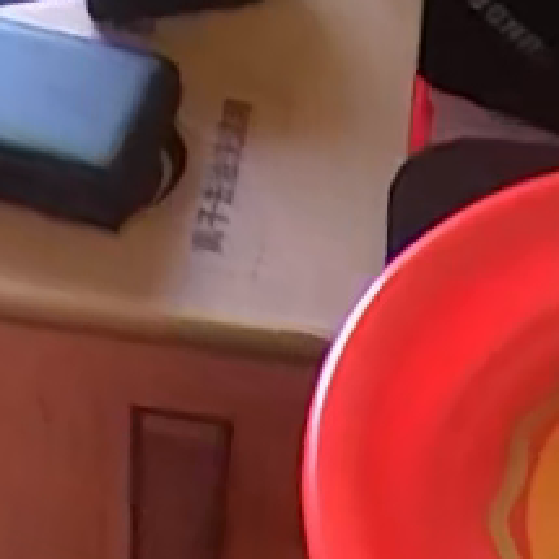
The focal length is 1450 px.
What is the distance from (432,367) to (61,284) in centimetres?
18.0

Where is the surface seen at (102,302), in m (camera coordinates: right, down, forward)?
(-0.060, 0.008, 0.493)

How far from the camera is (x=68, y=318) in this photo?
48.8 centimetres

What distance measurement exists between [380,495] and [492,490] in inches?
1.31

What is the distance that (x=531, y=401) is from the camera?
366 mm

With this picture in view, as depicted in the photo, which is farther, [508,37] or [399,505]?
[508,37]

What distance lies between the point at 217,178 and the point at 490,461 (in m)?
0.21

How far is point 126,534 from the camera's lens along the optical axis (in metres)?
0.57

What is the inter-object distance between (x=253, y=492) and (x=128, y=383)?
0.08 m

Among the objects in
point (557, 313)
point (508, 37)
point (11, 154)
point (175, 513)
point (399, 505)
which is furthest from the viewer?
point (508, 37)

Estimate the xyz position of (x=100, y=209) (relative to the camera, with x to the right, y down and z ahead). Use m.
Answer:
(-0.061, -0.024, 0.494)

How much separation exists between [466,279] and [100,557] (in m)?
0.27

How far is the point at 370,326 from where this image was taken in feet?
1.13

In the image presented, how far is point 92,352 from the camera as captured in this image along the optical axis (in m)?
0.49

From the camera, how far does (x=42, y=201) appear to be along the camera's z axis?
19.61 inches

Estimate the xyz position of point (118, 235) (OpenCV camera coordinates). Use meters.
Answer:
(-0.056, -0.015, 0.497)

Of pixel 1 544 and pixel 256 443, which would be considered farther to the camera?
pixel 1 544

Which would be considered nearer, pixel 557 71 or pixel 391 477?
pixel 391 477

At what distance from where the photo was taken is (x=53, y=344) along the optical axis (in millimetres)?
490

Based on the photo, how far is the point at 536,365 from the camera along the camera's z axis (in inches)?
14.75

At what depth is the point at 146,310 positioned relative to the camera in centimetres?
49.0

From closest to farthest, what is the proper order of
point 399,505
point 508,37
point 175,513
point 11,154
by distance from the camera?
point 399,505 → point 11,154 → point 175,513 → point 508,37
